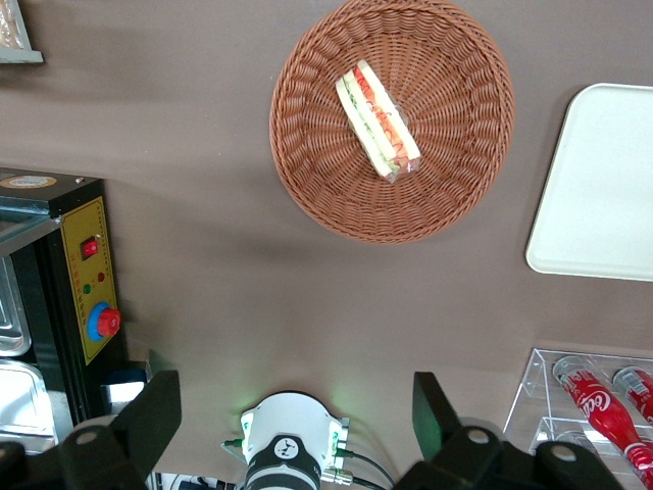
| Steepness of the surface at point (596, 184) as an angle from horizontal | 1 degree |
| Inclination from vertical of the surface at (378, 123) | 47 degrees |
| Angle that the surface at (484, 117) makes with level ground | 62 degrees |
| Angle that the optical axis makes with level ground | 67 degrees |
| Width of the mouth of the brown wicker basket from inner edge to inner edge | 27.4 centimeters |
